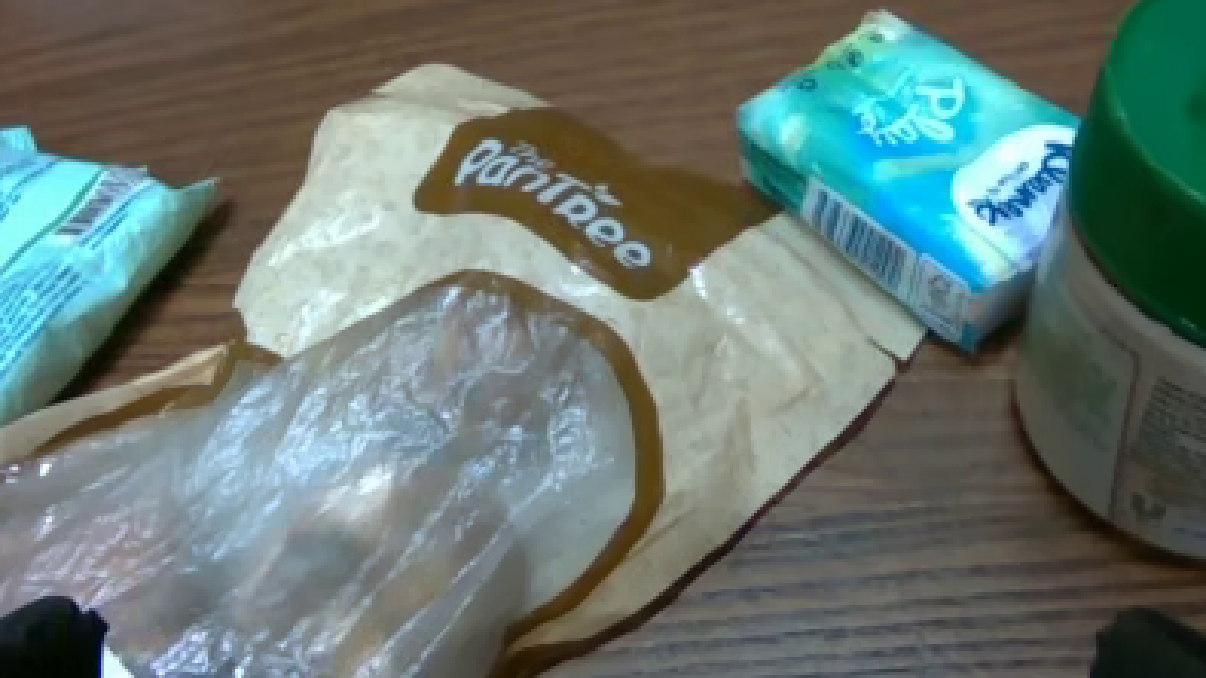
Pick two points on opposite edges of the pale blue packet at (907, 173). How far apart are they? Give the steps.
True size ≈ 5.4 cm
Endpoints: (843, 253), (992, 70)
Size in the image = √((992 - 843)² + (253 - 70)²) = 236 px
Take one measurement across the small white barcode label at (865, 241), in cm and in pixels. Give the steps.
True size ≈ 3.0 cm
Endpoints: (807, 195), (909, 277)
Size in the image = √((909 - 807)² + (277 - 195)²) = 131 px
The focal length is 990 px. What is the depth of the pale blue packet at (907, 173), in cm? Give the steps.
Distance = focal length × true size / size in the image = 990 × 5.4 / 236 = 22.7 cm
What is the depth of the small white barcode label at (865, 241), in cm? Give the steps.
Distance = focal length × true size / size in the image = 990 × 3.0 / 131 = 22.7 cm
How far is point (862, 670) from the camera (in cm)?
17.2
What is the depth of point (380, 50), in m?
0.310
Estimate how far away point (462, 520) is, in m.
0.170
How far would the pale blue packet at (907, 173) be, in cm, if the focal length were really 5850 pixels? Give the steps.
Distance = focal length × true size / size in the image = 5850 × 5.4 / 236 = 133.9 cm
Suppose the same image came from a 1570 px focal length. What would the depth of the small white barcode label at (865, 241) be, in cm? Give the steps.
Distance = focal length × true size / size in the image = 1570 × 3.0 / 131 = 36.0 cm
